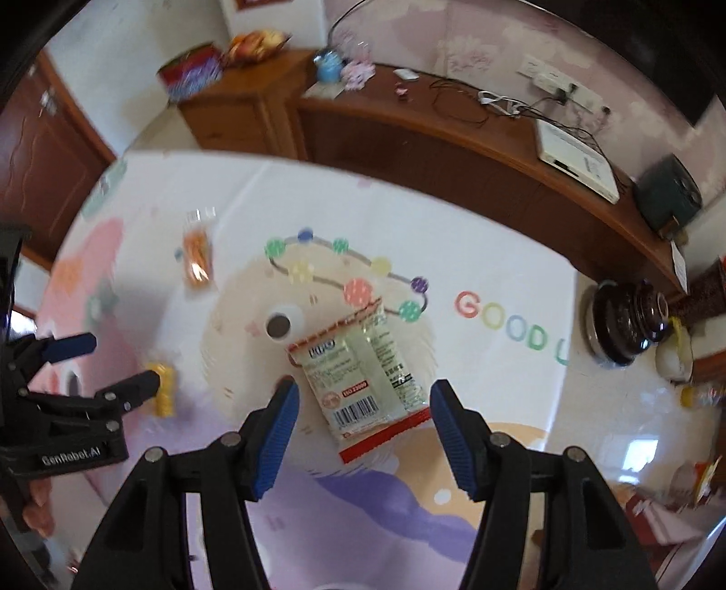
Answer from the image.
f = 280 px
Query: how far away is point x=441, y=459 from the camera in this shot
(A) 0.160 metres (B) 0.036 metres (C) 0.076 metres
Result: (A) 0.160 metres
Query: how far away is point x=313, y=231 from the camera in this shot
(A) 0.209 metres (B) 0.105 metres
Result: (A) 0.209 metres
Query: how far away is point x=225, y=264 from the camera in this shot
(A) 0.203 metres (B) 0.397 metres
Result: (A) 0.203 metres
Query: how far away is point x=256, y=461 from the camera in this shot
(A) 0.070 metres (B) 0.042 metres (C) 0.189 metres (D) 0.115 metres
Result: (A) 0.070 metres
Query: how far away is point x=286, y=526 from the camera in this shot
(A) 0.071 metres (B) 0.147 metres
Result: (B) 0.147 metres
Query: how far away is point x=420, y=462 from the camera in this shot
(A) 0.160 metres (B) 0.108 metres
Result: (A) 0.160 metres
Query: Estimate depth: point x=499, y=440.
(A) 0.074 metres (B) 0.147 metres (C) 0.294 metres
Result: (A) 0.074 metres
